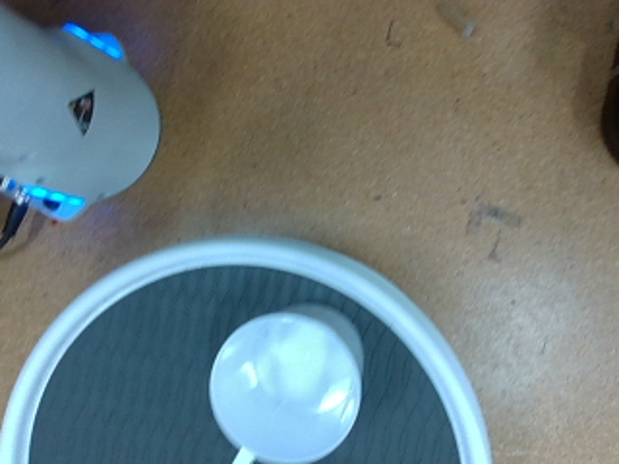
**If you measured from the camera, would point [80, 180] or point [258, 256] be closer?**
point [258, 256]

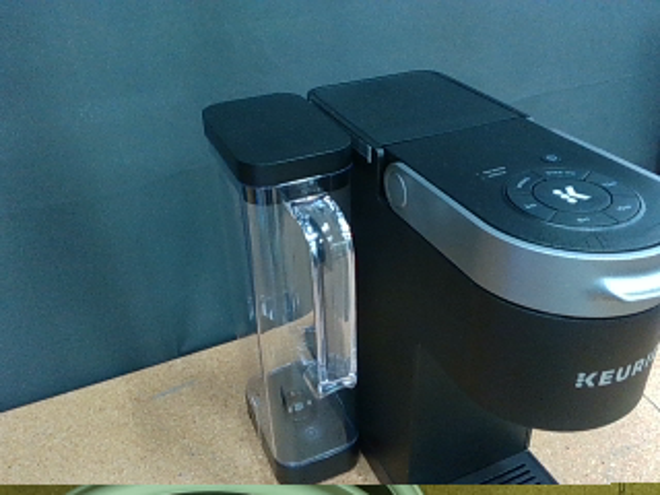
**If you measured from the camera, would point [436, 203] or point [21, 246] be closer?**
point [436, 203]

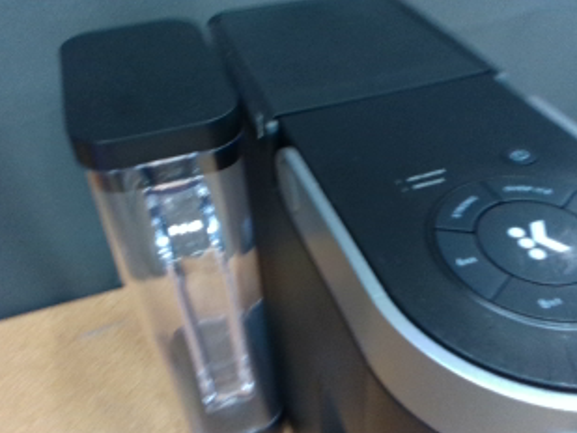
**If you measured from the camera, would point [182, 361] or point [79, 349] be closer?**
point [182, 361]

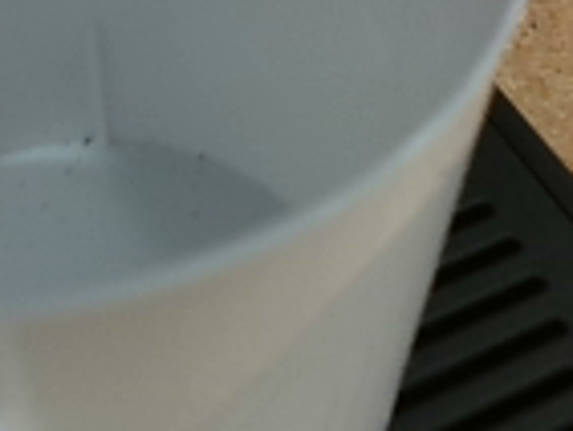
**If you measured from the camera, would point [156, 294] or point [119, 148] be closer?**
point [156, 294]

